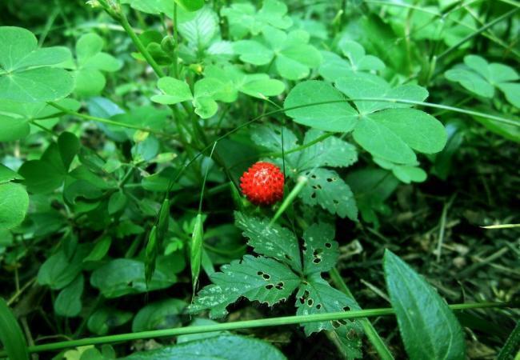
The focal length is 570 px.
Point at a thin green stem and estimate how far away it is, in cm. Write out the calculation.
Pixel: (108, 121)
Endpoints: (47, 103), (172, 137)
Size in the image = sqrt((172 - 47)**2 + (137 - 103)**2) = 130 px
True size ~ 3.6 cm
Distance from the camera = focal length * true size / size in the image = 570 * 3.6 / 130 = 15.8 cm
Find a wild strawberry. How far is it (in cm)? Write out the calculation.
Pixel: (262, 183)
Endpoints: (243, 174), (282, 194)
Size in the image = sqrt((282 - 243)**2 + (194 - 174)**2) = 44 px
True size ~ 1.2 cm
Distance from the camera = focal length * true size / size in the image = 570 * 1.2 / 44 = 15.5 cm
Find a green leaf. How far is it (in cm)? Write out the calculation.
Pixel: (246, 285)
Endpoints: (190, 306), (294, 273)
Size in the image = sqrt((294 - 190)**2 + (306 - 273)**2) = 109 px
True size ~ 2.7 cm
Distance from the camera = focal length * true size / size in the image = 570 * 2.7 / 109 = 14.1 cm
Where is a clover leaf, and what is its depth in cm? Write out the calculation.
Pixel: (370, 115)
Endpoints: (290, 93), (446, 138)
Size in the image = sqrt((446 - 290)**2 + (138 - 93)**2) = 162 px
True size ~ 4.0 cm
Distance from the camera = focal length * true size / size in the image = 570 * 4.0 / 162 = 14.1 cm
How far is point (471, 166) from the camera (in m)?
0.208
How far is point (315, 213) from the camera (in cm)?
17.7
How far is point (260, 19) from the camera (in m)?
0.191
